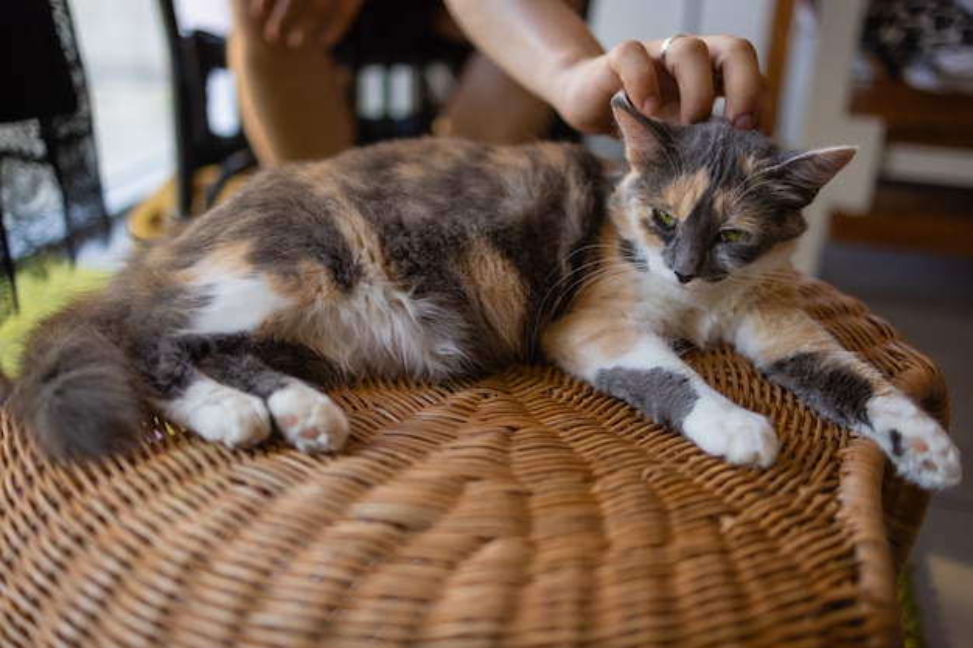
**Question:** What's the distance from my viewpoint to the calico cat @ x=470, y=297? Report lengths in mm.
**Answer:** 629 millimeters

